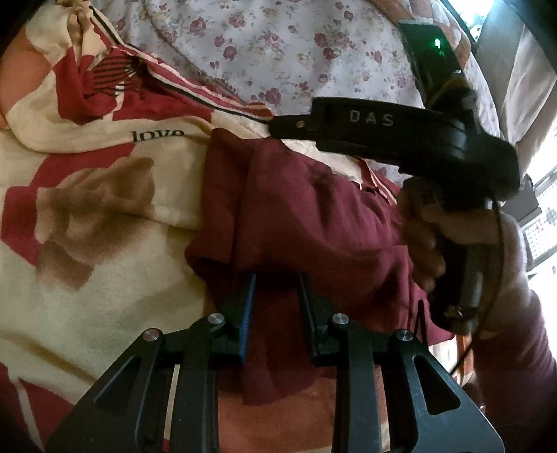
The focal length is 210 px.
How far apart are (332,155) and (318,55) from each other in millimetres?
170

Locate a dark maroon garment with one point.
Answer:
(313, 223)

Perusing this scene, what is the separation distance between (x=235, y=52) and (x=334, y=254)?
0.29 meters

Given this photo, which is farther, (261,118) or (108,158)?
(261,118)

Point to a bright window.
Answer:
(546, 226)

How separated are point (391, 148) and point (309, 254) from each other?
0.08m

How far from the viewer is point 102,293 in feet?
0.27

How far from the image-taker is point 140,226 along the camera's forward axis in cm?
11.6

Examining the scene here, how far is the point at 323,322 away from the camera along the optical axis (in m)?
0.08

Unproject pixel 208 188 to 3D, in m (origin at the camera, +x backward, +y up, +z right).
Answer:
(-0.150, 0.029, -0.049)

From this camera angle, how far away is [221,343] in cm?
6.9

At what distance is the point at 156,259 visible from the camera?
0.373 ft

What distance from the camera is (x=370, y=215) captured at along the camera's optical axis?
0.800 ft

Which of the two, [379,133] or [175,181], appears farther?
[175,181]

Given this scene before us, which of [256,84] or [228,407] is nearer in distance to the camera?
[228,407]

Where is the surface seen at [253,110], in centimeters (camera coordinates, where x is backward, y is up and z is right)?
(-27.0, 16.7, -3.1)

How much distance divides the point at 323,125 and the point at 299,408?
0.575ft

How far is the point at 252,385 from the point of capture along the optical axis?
0.317ft

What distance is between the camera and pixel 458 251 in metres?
0.10
